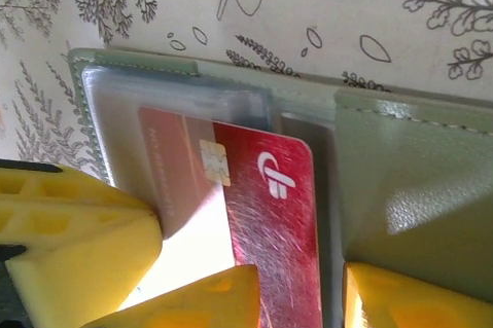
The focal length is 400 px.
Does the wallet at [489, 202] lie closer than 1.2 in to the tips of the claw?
No.
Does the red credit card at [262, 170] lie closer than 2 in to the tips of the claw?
Yes.
